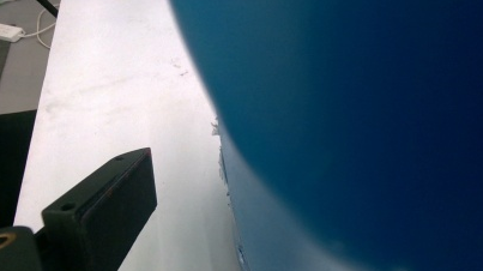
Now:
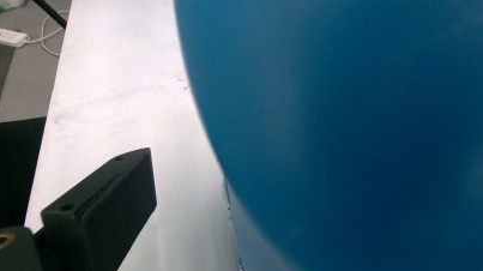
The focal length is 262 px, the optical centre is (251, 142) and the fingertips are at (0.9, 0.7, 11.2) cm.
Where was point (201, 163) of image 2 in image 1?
[199, 151]
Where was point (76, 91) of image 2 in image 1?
[68, 79]
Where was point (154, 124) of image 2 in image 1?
[150, 112]
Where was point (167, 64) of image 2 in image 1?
[162, 50]
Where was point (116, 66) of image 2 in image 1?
[110, 53]
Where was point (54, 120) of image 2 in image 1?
[46, 109]
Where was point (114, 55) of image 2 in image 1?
[108, 42]
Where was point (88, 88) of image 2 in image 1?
[80, 75]
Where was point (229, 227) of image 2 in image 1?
[228, 214]
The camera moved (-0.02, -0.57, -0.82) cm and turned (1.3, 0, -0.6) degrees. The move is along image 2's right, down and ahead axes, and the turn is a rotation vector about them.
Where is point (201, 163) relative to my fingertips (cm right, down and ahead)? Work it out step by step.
In image 1: (199, 151)
Lens distortion: small
With the camera's turn undone = (199, 151) rotated by (-1.3, 0, 0.6) degrees = (199, 156)
Shift in y = 156 - 163 = -7 px, too small to triangulate
Depth ≈ 20.0 cm
Right of the camera = (x - centre x) × depth / focal length = (201 - 251) × 20.0 / 262 = -3.8 cm
Down from the camera = (y - centre y) × depth / focal length = (163 - 142) × 20.0 / 262 = 1.6 cm
From the fingertips = (right, down, depth) - fingertips = (-3.8, 1.6, 20.0) - (0.9, 0.7, 11.2) = (-4.7, 0.9, 8.8) cm
Between the fingers? no
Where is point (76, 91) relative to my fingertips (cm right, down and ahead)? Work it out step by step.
In image 1: (68, 79)
Lens distortion: small
With the camera's turn undone = (68, 79) rotated by (-1.3, 0, 0.6) degrees = (70, 83)
Shift in y = 83 - 91 = -8 px, too small to triangulate
Depth ≈ 24.4 cm
Right of the camera ≈ -16.5 cm
Down from the camera ≈ -4.8 cm
From the fingertips = (right, down, depth) - fingertips = (-16.5, -4.8, 24.4) - (0.9, 0.7, 11.2) = (-17.4, -5.5, 13.2) cm
Between the fingers? no
